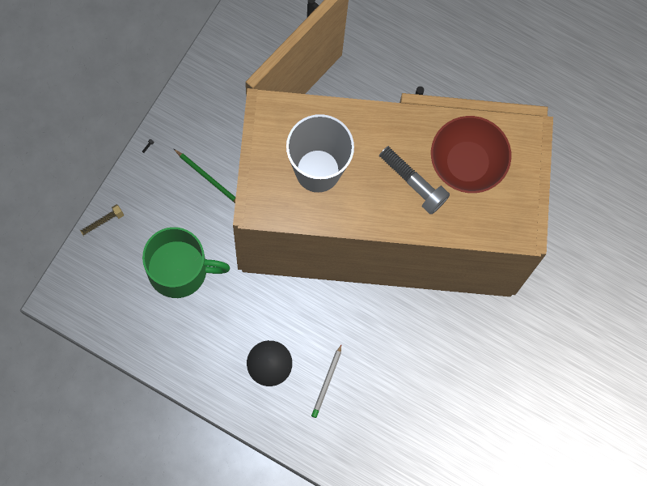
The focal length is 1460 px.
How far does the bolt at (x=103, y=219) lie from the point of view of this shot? 2.19 metres
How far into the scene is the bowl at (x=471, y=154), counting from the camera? 1.97 metres
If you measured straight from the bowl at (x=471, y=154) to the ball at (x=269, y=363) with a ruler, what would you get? 0.42 metres
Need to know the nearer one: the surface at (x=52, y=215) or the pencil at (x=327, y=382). the pencil at (x=327, y=382)
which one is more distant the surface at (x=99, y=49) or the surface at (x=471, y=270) the surface at (x=99, y=49)
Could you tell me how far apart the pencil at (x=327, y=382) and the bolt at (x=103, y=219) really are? 0.41 metres
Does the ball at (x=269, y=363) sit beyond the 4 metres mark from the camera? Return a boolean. false
